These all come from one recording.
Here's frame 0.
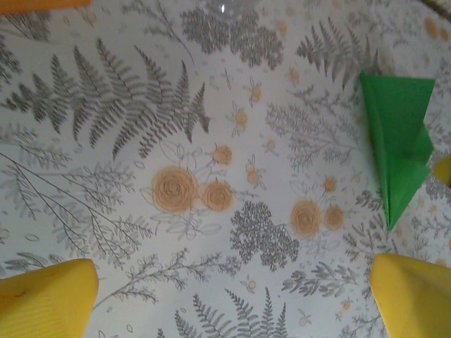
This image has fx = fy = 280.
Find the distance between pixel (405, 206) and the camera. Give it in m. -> 0.352 m
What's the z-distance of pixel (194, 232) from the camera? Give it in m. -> 0.241 m
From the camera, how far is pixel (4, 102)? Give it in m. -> 0.194 m
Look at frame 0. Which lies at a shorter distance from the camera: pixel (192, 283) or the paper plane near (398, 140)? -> Pixel (192, 283)
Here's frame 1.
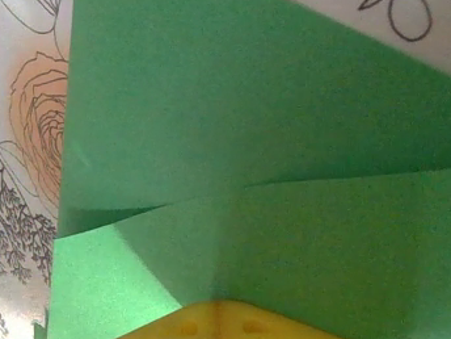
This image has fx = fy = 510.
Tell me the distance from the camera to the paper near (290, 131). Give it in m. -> 0.069 m
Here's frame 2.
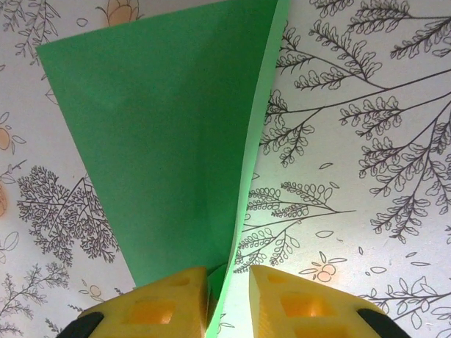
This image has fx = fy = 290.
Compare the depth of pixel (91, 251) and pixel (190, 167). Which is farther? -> Pixel (91, 251)
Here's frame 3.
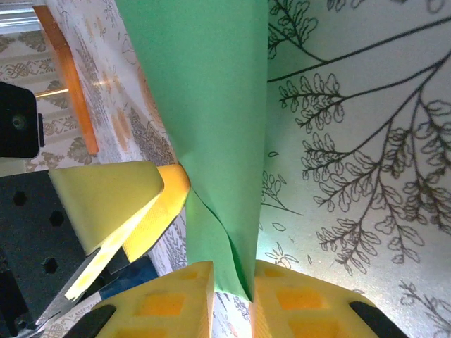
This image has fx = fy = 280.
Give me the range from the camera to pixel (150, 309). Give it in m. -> 0.069 m
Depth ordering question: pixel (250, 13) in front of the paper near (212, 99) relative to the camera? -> Yes
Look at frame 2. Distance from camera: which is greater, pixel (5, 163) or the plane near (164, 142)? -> Pixel (5, 163)
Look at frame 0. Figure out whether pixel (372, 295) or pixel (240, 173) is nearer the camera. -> Pixel (240, 173)
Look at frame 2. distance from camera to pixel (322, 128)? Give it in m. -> 0.105 m
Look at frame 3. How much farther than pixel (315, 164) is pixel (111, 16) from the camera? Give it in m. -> 0.096 m
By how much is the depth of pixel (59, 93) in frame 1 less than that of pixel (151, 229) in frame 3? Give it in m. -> 0.062 m
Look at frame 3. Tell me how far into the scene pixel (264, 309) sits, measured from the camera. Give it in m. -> 0.061 m
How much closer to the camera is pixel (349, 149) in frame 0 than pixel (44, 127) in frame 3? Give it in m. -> 0.279 m
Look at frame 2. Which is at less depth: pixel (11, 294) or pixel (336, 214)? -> Pixel (336, 214)
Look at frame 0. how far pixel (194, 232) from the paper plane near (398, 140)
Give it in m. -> 0.284 m
